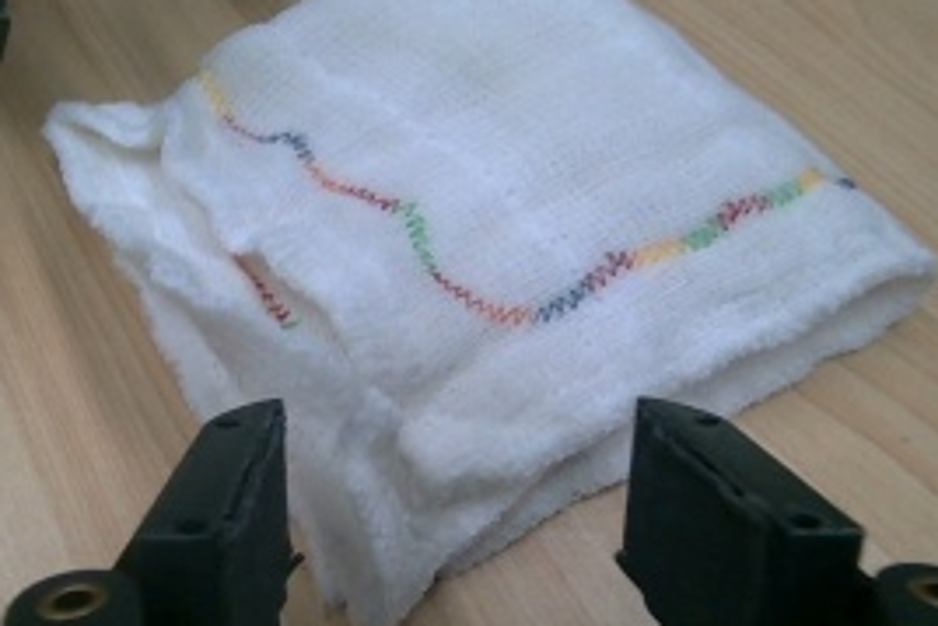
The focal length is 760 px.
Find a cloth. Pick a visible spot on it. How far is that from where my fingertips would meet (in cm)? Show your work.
Where the fingertips would meet: at (454, 446), depth ~ 11.2 cm
Cloth: at (470, 229), depth ~ 15.1 cm
Ahead = object depth - fingertip depth = 15.1 - 11.2 = 3.9 cm
Right of the fingertips ~ 0.6 cm
Down from the fingertips ~ -4.1 cm
Straight-line distance = sqrt(ahead**2 + right**2 + down**2) = sqrt(3.9**2 + 0.6**2 + (-4.1)**2) = 5.7 cm
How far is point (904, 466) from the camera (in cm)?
15.7
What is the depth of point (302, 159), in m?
0.16
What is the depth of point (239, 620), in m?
0.07
